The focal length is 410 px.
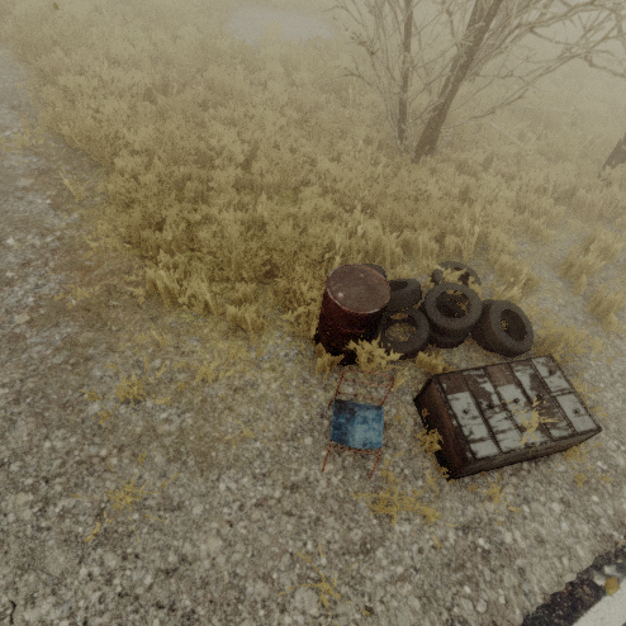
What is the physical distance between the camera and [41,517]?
303cm

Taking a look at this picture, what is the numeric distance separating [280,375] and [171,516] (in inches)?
56.0

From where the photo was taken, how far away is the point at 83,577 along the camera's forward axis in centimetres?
285

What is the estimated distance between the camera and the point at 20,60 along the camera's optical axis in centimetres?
739

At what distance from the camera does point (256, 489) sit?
3.30m

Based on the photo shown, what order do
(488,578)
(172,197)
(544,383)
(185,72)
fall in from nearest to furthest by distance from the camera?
(488,578), (544,383), (172,197), (185,72)

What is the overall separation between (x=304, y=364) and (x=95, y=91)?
5795 millimetres

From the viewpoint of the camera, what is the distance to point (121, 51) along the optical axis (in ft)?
23.2

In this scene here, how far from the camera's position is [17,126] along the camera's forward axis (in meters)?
6.16

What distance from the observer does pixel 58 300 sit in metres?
4.38

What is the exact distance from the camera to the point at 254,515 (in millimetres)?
3186

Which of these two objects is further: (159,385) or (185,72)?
(185,72)

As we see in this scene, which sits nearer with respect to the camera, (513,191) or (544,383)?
(544,383)

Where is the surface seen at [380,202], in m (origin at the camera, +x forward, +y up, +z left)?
(5.75, 1.61, -0.99)

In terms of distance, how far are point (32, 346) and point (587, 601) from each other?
200 inches

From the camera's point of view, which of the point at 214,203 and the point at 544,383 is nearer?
the point at 544,383

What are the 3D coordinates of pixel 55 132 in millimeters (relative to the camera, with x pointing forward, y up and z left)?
(6164, 2733, 3870)

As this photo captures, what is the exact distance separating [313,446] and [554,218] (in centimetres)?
526

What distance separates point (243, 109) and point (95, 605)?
21.5ft

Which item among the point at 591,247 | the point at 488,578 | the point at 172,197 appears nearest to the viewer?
the point at 488,578

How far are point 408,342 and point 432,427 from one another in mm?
824

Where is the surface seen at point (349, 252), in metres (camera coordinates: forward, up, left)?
(5.10, 0.77, -0.47)

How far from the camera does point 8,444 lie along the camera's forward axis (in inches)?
130
